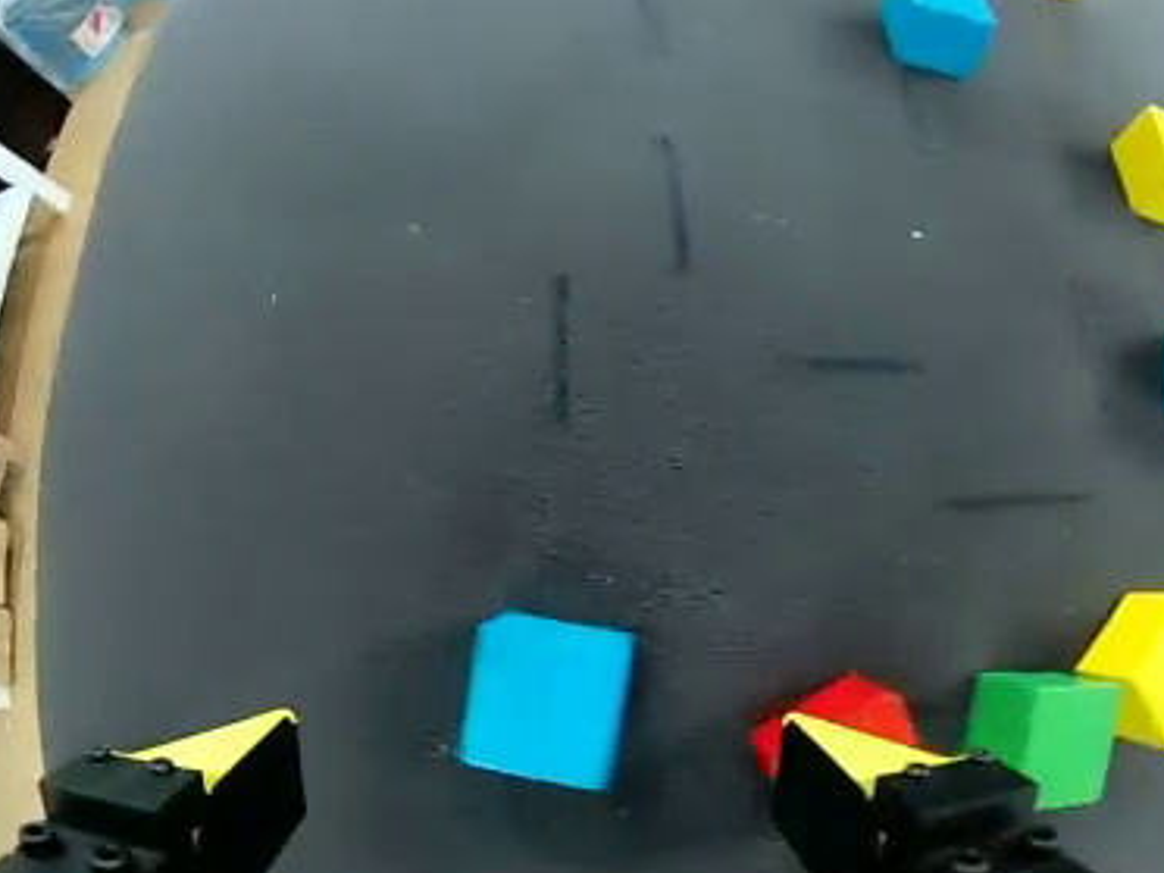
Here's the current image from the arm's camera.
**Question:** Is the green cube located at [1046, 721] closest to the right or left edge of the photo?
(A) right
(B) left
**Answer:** A

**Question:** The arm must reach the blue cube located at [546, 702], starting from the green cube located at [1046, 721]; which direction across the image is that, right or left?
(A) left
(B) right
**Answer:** A

